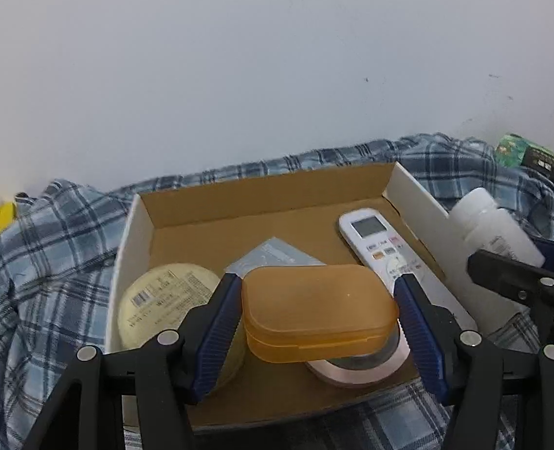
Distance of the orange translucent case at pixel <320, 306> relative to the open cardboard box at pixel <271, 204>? About 0.166 m.
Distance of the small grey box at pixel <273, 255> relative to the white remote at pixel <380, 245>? About 0.083 m.
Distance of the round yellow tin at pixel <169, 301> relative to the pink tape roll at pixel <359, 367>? About 0.109 m.
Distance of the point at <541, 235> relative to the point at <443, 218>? About 0.123 m.
